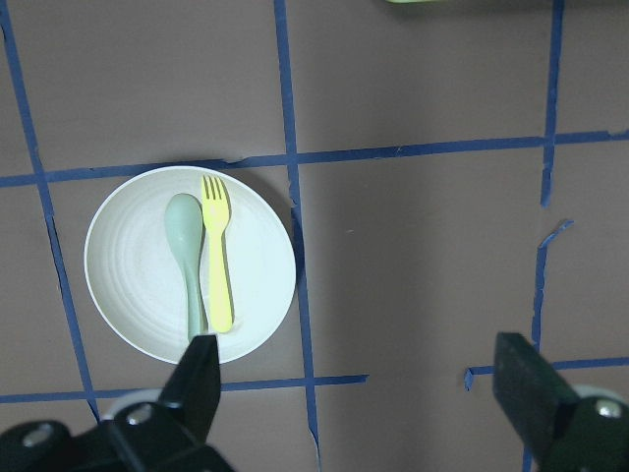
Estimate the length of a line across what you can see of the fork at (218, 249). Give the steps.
Real size ≈ 15.5 cm
Edge pixels: (214, 177), (224, 331)
Size in pixels = √((224 - 214)² + (331 - 177)²) = 154 px
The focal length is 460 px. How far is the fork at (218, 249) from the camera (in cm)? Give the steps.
Depth = focal length × real size / size in pixels = 460 × 15.5 / 154 = 46.3 cm
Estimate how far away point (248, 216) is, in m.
0.440
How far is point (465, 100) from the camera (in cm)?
41.3
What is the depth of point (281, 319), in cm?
44.5
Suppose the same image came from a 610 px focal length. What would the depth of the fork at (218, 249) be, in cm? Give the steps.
Depth = focal length × real size / size in pixels = 610 × 15.5 / 154 = 61.4 cm
